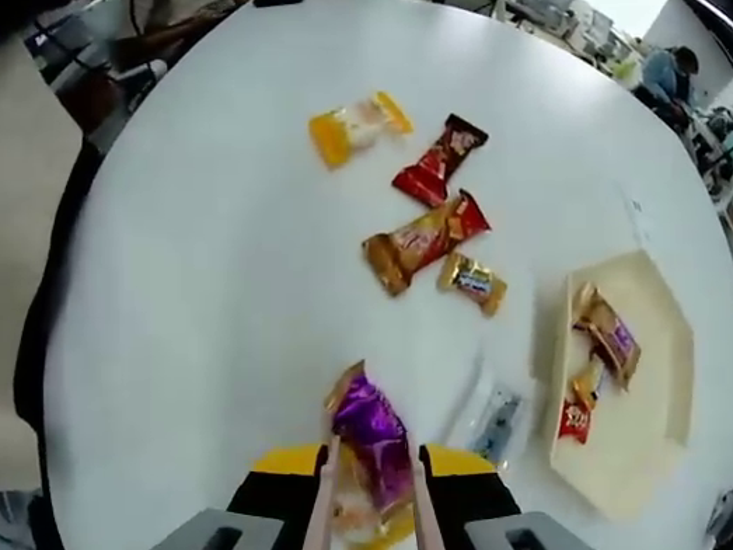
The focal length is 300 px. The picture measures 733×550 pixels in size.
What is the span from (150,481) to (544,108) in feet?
1.67

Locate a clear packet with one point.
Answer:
(494, 417)

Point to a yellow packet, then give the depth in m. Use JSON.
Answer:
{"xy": [380, 536], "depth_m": 0.107}

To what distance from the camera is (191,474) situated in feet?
0.40

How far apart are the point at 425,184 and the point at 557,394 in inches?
6.22

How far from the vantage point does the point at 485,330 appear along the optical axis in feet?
0.55

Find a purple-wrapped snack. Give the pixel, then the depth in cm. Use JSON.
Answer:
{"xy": [370, 445], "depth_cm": 11.4}

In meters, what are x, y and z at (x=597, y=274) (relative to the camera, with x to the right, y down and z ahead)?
(0.179, -0.006, 0.180)

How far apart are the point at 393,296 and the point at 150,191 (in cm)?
20.8

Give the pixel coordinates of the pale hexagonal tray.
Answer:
(672, 382)

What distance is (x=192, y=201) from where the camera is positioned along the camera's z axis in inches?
7.27

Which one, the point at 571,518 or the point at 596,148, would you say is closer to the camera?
the point at 571,518

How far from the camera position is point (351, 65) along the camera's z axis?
25.8 centimetres

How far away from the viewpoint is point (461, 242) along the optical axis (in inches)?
7.17

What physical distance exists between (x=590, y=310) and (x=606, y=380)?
53mm

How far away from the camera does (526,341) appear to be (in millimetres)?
167

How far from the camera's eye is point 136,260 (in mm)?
166

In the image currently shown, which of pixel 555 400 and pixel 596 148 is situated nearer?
pixel 555 400

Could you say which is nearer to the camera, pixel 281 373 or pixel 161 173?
pixel 281 373

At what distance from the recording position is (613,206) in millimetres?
226

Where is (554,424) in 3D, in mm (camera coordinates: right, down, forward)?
(106, 81, 127)
